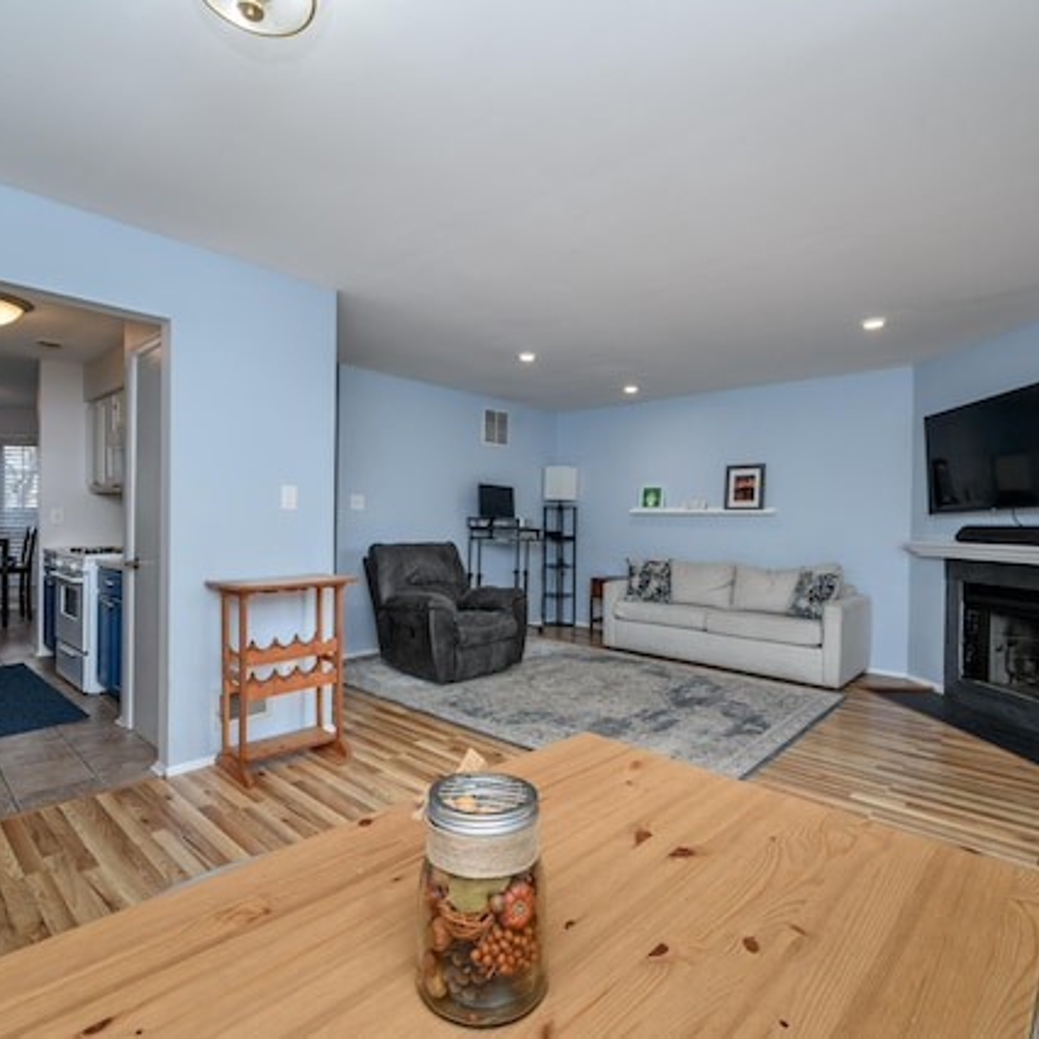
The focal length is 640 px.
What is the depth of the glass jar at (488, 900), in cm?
65.3
